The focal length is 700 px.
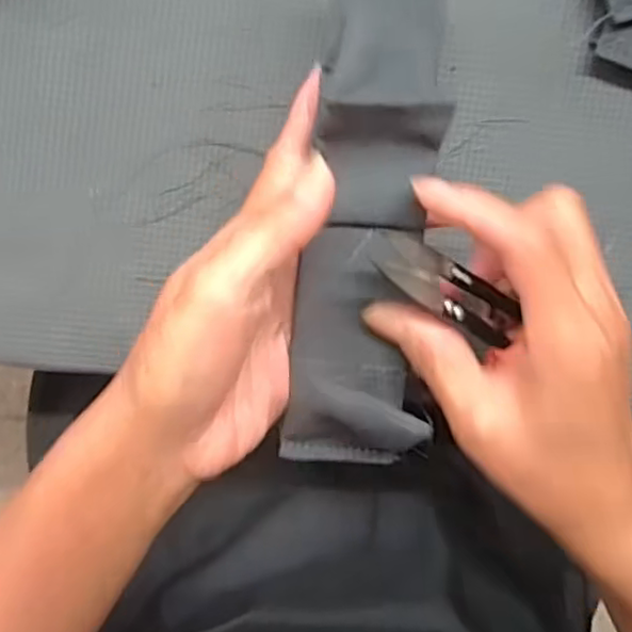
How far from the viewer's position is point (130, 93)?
11.67 inches

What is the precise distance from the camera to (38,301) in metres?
0.311

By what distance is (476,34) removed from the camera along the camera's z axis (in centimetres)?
30.7

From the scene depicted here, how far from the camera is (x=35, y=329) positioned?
31.2cm

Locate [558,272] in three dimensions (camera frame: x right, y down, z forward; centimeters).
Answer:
(7.5, -1.4, 22.0)

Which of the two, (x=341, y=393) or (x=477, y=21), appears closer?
(x=341, y=393)

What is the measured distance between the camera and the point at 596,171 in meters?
0.323

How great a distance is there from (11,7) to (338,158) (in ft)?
0.534

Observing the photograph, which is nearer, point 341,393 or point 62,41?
point 341,393

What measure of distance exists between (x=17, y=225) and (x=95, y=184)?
4.1cm

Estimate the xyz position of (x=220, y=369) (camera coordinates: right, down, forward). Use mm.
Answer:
(-30, 16, 218)

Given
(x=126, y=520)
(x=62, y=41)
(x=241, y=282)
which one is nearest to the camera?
(x=241, y=282)

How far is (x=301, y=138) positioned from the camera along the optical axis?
249 mm

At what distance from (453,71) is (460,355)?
0.449ft

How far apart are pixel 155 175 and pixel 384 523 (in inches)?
7.63

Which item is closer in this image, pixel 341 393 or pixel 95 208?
pixel 341 393

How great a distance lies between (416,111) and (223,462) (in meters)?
0.136

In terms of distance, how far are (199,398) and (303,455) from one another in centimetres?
6.8

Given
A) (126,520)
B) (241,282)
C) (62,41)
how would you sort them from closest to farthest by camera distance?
1. (241,282)
2. (126,520)
3. (62,41)

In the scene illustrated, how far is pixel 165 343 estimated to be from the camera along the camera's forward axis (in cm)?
21.1

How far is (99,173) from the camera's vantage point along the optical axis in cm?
30.2

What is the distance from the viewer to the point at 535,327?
227mm

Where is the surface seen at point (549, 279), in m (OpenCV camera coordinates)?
(0.072, -0.011, 0.221)
